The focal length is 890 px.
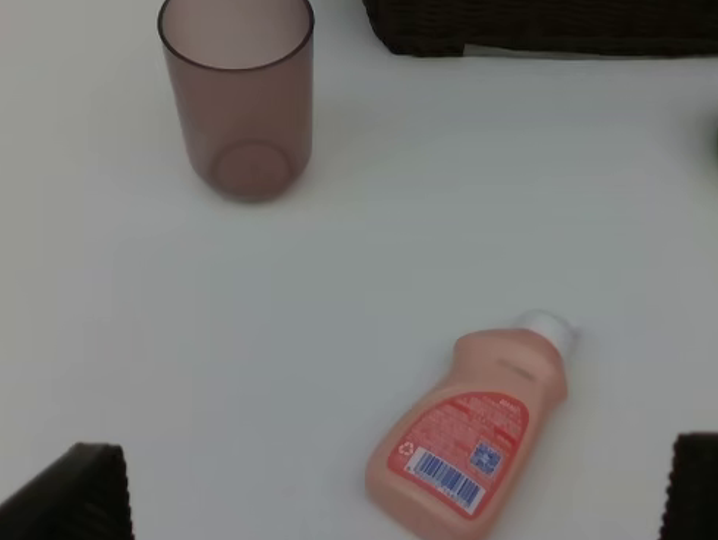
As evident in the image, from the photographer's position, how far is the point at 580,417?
0.404m

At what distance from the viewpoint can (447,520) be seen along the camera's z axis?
0.348 m

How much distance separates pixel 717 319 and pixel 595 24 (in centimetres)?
18.2

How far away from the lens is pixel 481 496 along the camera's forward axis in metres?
0.352

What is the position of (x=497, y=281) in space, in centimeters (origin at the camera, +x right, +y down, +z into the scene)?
(6.9, 0.5, 44.3)

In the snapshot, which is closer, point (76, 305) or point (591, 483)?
point (591, 483)

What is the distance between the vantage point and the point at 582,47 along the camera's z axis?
20.61 inches

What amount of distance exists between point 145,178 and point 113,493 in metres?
0.371

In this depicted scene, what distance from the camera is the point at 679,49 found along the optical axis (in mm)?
525

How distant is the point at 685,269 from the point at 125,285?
0.916 feet

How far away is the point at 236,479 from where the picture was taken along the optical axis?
0.382 meters

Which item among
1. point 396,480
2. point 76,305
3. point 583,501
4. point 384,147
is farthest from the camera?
point 384,147

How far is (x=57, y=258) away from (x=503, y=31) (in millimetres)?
274

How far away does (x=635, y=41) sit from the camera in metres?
0.517

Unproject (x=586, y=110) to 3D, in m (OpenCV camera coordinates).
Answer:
(0.131, -0.092, 0.510)

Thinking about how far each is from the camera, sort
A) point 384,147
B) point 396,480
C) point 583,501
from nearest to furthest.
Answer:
point 396,480
point 583,501
point 384,147

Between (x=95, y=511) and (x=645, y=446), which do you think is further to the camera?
(x=645, y=446)

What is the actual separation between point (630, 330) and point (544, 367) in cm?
7.1

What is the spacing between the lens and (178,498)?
0.376m

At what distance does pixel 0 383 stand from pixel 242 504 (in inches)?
4.84

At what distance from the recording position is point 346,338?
422 millimetres

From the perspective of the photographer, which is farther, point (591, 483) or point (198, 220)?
point (198, 220)

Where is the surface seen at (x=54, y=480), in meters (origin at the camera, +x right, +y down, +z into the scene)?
(-0.036, 0.025, 0.107)
